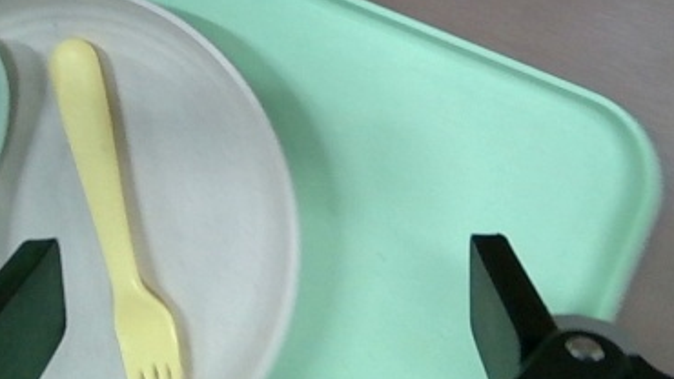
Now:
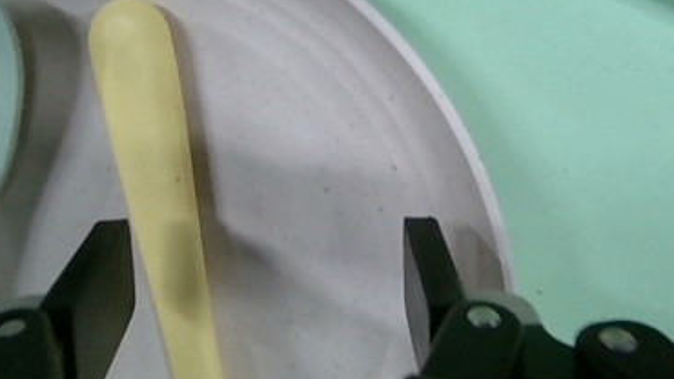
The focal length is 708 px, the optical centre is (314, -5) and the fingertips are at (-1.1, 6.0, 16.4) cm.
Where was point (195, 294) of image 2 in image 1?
[118, 220]
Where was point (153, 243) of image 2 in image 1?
[92, 188]
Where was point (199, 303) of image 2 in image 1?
[120, 226]
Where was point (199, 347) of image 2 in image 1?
[121, 253]
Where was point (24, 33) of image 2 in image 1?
[10, 64]
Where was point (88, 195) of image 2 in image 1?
[52, 163]
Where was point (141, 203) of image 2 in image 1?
[83, 165]
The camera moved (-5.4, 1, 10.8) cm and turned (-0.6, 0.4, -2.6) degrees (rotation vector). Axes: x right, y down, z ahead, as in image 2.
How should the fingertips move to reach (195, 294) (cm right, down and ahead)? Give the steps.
Match in image 1: (118, 220)
Lens distortion: small
Corrected for the turn = (118, 220) rotated by (0.6, -0.4, 2.6) degrees = (103, 203)
Parallax in x = 103 - 195 = -92 px
Pixels from centre = 103 - 314 = -211 px
Depth = (focal length · move right - pixels from centre · move ahead) / parallax = (708 · (-5.4) - (-211) · 10.8) / (-92) = (-3823.2 - (-2278.8)) / (-92) = -1544.4 / (-92) = 16.8 cm
Right of the camera = (x - centre x) · depth / focal length = (195 - 314) · 16.8 / 708 = -2.8 cm
Down from the camera = (y - centre y) · depth / focal length = (294 - (-5)) · 16.8 / 708 = 7.1 cm
Offset = (right, down, depth) - fingertips = (-2.8, 7.1, 16.8) - (-1.1, 6.0, 16.4) = (-1.7, 1.1, 0.4) cm
If I closed now, would that point be between the fingertips? maybe
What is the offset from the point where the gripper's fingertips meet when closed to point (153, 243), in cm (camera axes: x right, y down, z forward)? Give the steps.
Match in image 1: (92, 188)
Lens distortion: small
Corrected for the turn = (92, 188) rotated by (0.6, -0.4, 2.6) degrees = (79, 170)
Parallax in x = 79 - 153 = -74 px
Pixels from centre = 79 - 314 = -235 px
Depth = (focal length · move right - pixels from centre · move ahead) / parallax = (708 · (-5.4) - (-235) · 10.8) / (-74) = (-3823.2 - (-2538)) / (-74) = -1285.2 / (-74) = 17.4 cm
Right of the camera = (x - centre x) · depth / focal length = (153 - 314) · 17.4 / 708 = -4.0 cm
Down from the camera = (y - centre y) · depth / focal length = (243 - (-5)) · 17.4 / 708 = 6.1 cm
Offset = (right, down, depth) - fingertips = (-4.0, 6.1, 17.4) - (-1.1, 6.0, 16.4) = (-2.9, 0.1, 1.0) cm
If I closed now, would that point be between the fingertips? maybe
